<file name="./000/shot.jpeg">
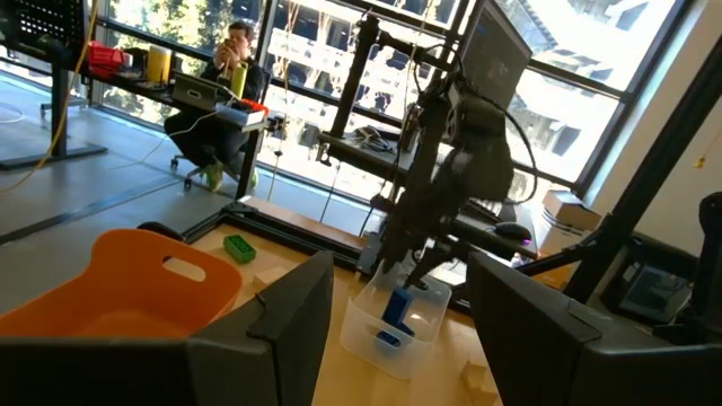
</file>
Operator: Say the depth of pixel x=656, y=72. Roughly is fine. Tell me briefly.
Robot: Around 3.1 metres.
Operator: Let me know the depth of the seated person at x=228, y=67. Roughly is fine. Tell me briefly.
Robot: Roughly 2.5 metres from the viewpoint.
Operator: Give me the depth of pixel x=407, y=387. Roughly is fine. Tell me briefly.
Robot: Roughly 0.6 metres from the viewpoint.
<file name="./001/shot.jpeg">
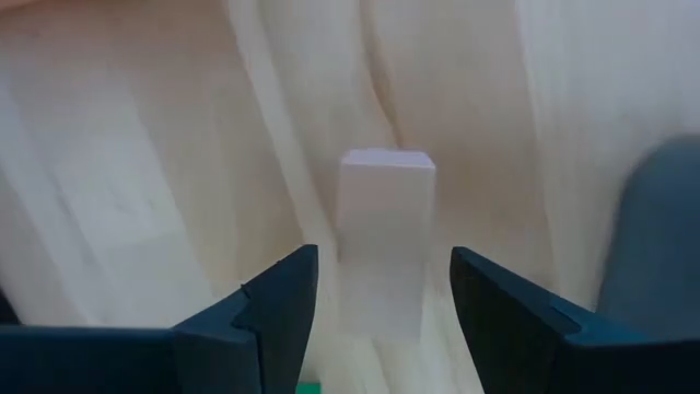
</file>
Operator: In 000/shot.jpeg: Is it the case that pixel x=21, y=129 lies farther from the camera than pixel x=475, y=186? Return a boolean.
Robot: True
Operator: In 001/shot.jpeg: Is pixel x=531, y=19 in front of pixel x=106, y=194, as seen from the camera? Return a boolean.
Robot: True
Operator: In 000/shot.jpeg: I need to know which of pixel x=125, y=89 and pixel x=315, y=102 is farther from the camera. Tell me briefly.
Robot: The farther one is pixel x=315, y=102.
